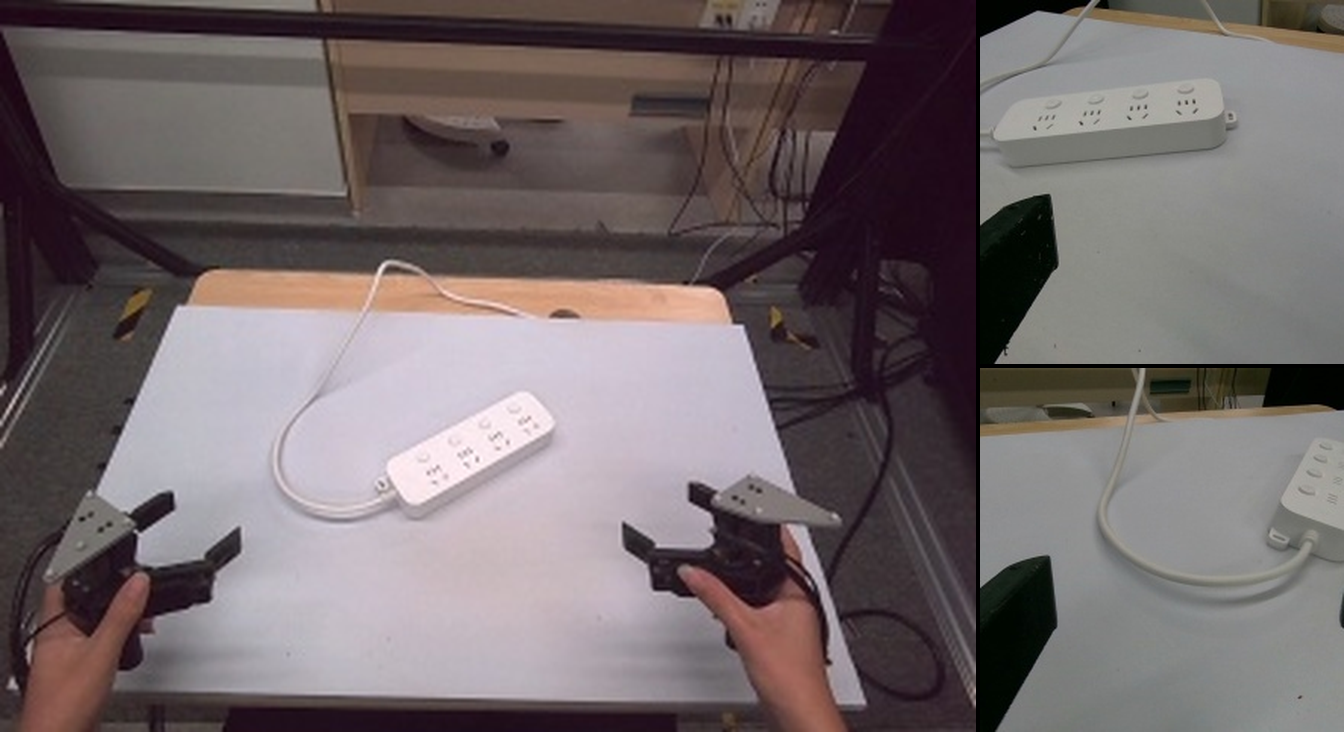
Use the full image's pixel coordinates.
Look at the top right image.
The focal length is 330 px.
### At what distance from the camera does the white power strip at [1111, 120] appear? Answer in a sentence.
The distance between the lens and the white power strip at [1111, 120] is 27.9 centimeters.

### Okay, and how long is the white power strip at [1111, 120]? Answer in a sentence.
Taking its longest dimension, the white power strip at [1111, 120] measures about 19.9 centimeters.

